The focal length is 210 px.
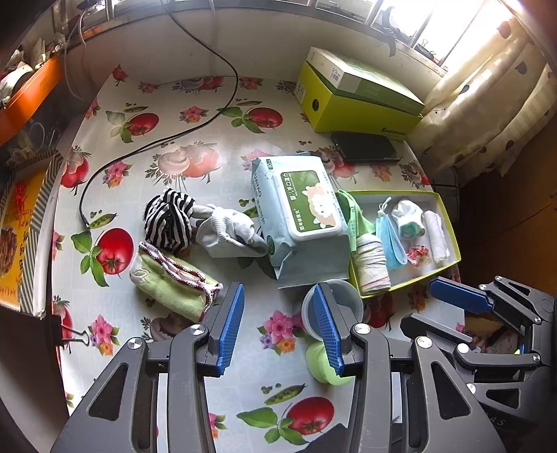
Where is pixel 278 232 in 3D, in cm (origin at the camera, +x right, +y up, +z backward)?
(0.2, 0.1, -23.8)

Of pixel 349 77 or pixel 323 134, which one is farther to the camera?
pixel 323 134

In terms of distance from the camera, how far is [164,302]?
0.697ft

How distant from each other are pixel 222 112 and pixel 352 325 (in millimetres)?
420

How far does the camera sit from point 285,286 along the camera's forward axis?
24.4 centimetres

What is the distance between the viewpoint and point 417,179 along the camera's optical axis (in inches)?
16.34

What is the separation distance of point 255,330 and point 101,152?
0.400 metres

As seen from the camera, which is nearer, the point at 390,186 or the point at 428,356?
the point at 428,356

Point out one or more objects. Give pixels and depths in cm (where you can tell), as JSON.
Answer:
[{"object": "window", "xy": [434, 31]}, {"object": "tablecloth", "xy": [209, 153], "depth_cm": 32.1}]

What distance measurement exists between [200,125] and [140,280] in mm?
285

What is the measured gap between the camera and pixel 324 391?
228 millimetres

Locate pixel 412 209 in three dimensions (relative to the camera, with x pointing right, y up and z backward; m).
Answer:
(0.236, 0.042, -0.319)

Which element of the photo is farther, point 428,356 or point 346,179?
point 346,179

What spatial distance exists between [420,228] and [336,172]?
0.575ft

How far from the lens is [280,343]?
0.244m

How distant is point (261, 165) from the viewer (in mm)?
263

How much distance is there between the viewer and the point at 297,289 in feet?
0.895

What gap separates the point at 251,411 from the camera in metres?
0.203
